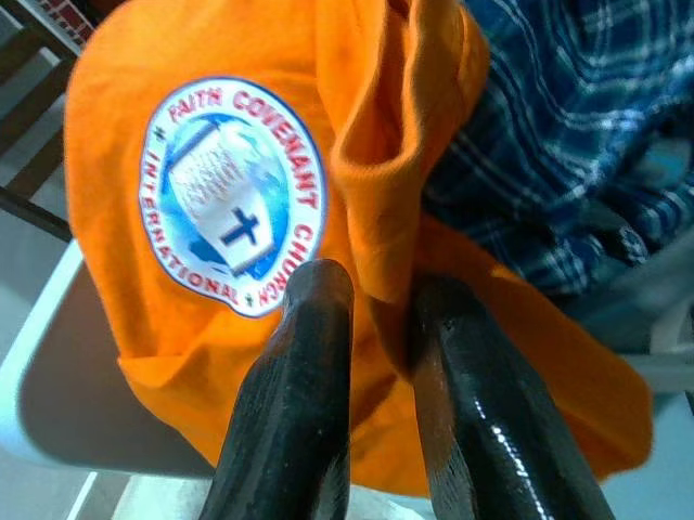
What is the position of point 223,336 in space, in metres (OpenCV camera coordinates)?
(-0.054, 0.033, 0.187)

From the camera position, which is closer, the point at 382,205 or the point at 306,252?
the point at 382,205

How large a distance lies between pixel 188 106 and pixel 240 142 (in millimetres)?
32

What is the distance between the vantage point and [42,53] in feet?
3.17

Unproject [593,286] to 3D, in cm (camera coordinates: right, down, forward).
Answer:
(8.3, 0.9, 15.0)

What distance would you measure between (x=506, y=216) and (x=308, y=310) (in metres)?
0.09

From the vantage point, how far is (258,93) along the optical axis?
0.14 metres

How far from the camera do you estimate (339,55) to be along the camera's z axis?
0.395ft

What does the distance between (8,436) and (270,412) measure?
25.0 cm

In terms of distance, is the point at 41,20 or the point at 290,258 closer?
the point at 290,258

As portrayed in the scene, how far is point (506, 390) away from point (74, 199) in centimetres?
24.0

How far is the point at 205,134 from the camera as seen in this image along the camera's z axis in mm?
163

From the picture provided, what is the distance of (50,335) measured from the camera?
241mm

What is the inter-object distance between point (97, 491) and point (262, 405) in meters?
1.19

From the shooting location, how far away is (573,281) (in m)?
0.14

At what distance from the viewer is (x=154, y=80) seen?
182 millimetres

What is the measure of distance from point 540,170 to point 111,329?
244 mm

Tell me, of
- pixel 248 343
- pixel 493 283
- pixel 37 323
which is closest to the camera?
pixel 493 283

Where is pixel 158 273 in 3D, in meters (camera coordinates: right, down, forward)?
(-0.091, 0.006, 0.208)

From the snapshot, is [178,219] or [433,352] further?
[178,219]

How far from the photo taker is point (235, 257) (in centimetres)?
17.4

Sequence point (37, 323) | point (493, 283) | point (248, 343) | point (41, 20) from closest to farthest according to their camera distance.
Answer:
1. point (493, 283)
2. point (248, 343)
3. point (37, 323)
4. point (41, 20)

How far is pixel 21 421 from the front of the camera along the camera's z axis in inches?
8.78
